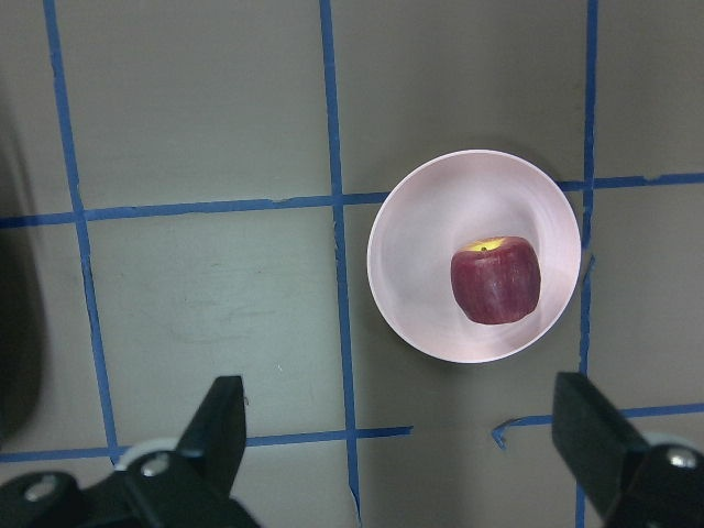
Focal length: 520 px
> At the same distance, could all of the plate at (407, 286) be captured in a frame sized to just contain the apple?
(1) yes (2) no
2
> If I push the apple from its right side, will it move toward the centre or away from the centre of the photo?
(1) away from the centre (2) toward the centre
2
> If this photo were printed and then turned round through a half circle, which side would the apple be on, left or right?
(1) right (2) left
2
